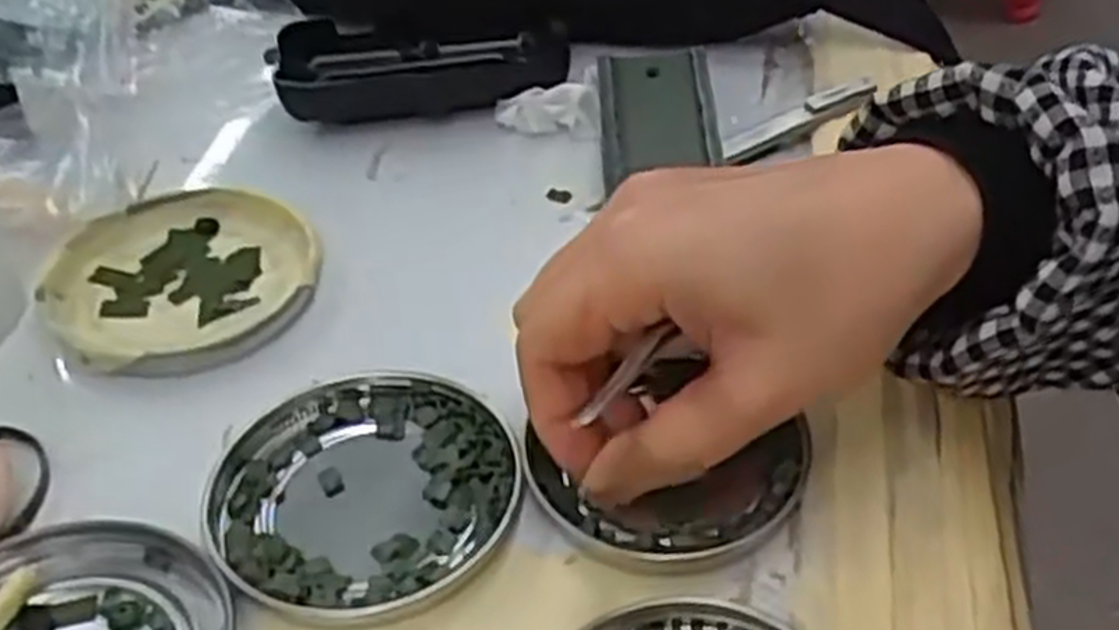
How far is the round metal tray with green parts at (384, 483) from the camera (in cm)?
29.4
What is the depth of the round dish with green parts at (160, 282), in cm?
34.9
